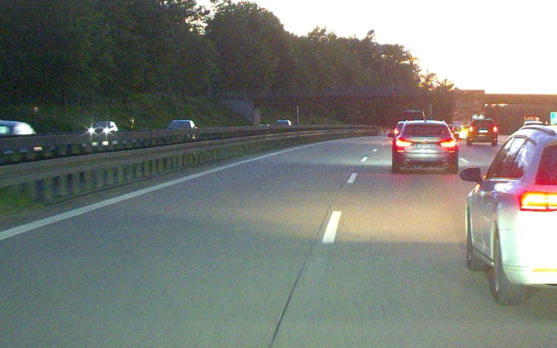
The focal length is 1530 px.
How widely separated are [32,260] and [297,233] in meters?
4.50

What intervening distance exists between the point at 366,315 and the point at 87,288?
9.95 feet

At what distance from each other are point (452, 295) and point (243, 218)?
9.64 m

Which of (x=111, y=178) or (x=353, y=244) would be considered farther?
(x=111, y=178)

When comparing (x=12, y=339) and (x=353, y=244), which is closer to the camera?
(x=12, y=339)

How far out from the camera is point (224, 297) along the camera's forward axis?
12.7 meters

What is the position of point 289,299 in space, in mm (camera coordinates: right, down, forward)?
(89, 1029, 12619)

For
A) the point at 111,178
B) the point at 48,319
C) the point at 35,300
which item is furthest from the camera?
the point at 111,178

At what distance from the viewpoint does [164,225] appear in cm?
2100

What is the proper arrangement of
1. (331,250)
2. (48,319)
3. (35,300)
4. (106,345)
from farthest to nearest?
1. (331,250)
2. (35,300)
3. (48,319)
4. (106,345)

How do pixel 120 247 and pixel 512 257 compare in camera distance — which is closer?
pixel 512 257

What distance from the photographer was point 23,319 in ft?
37.5

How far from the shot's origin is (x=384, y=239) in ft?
61.4

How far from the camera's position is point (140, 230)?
65.7ft

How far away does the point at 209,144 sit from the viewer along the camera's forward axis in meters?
47.6

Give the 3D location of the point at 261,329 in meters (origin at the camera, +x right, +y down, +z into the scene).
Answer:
(-0.11, 1.09, 10.81)

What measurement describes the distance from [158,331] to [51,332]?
747 mm

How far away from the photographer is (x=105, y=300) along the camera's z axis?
496 inches

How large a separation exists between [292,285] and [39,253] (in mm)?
4174

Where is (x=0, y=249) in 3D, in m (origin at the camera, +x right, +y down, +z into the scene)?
(-3.09, 0.83, 17.12)

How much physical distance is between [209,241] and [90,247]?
1.67m

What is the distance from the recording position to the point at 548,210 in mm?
10308

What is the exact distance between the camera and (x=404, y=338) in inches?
409
